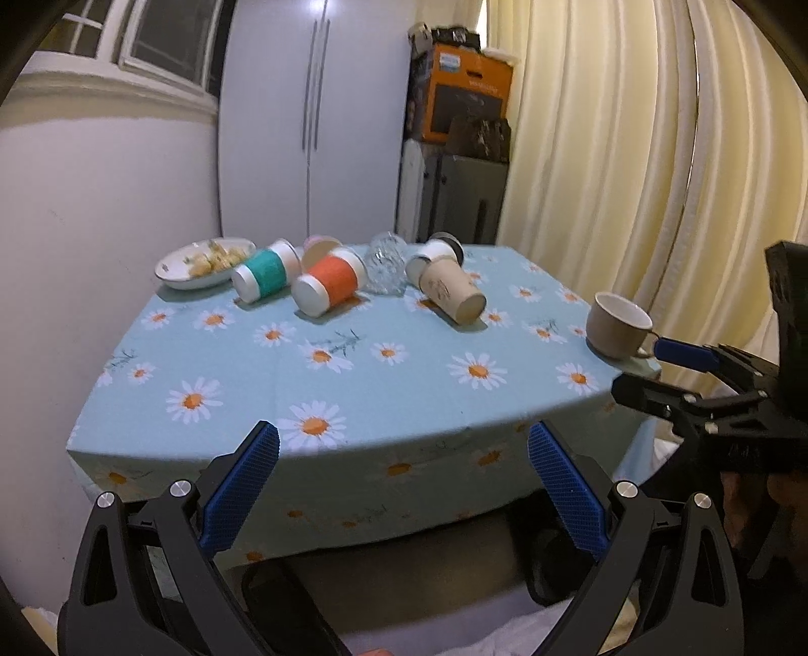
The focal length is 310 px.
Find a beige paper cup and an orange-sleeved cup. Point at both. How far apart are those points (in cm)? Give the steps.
Beige paper cup: at (444, 281), depth ~ 41.5 cm
Orange-sleeved cup: at (332, 281), depth ~ 39.1 cm
Difference across the image ~ 14.7 cm
Depth difference = 41.5 - 39.1 = 2.4 cm
Straight-line distance = sqrt(difference across the image**2 + depth difference**2) = sqrt(14.7**2 + 2.4**2) = 14.9 cm
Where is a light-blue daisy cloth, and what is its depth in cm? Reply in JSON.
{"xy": [402, 415], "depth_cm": 27.8}
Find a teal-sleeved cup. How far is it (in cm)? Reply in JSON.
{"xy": [270, 269], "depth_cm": 40.9}
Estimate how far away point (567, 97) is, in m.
0.84
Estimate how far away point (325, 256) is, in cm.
42.3
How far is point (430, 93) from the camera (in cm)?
113.6
